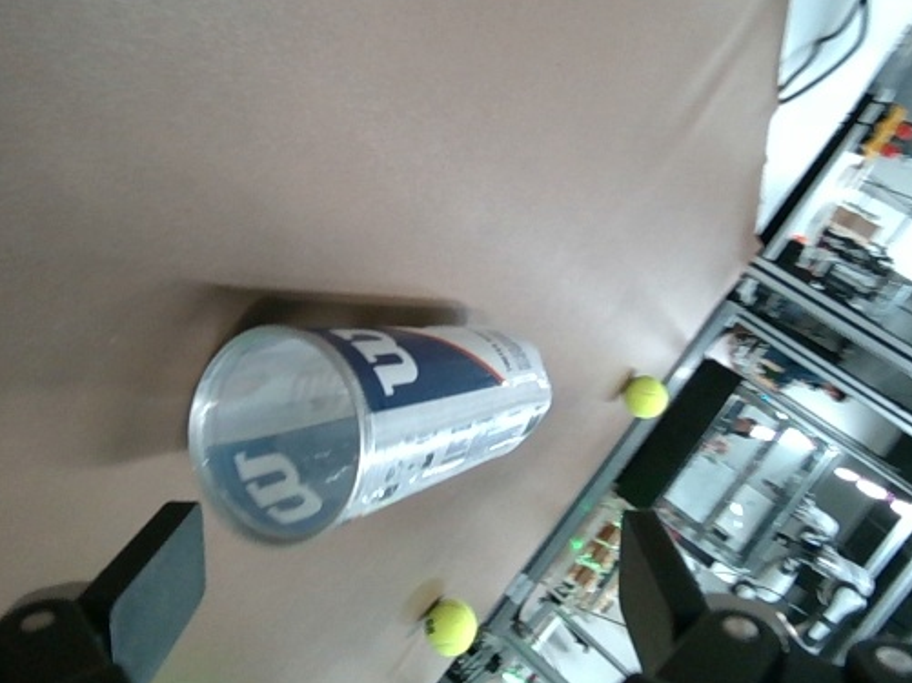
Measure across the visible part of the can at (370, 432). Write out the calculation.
Real size ≈ 6.8 cm
Edge pixels: (370, 328), (370, 512)
Size in the image = 512 - 328 = 184 px
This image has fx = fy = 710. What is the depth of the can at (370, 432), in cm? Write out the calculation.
Distance from the camera = focal length · real size / size in the image = 710 · 6.8 / 184 = 26.2 cm
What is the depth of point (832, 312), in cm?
145.5
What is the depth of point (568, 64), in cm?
34.6
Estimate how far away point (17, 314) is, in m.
0.182
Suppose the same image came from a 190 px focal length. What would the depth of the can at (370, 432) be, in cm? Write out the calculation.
Distance from the camera = focal length · real size / size in the image = 190 · 6.8 / 184 = 7.0 cm
